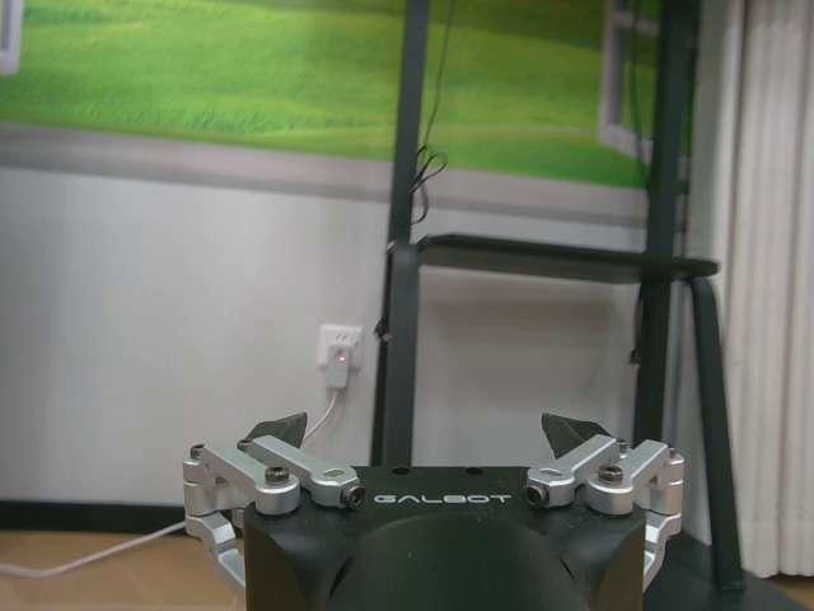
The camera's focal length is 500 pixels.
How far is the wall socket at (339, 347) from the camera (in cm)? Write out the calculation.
Physical span ≈ 8.5 cm
Opposite edges: (318, 347), (361, 347)
Apparent span = 361 - 318 = 43 px
Depth = focal length × physical span / apparent span = 500 × 8.5 / 43 = 98.8 cm
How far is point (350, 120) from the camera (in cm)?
99.8
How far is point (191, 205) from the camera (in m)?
0.963
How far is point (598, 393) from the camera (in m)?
1.052
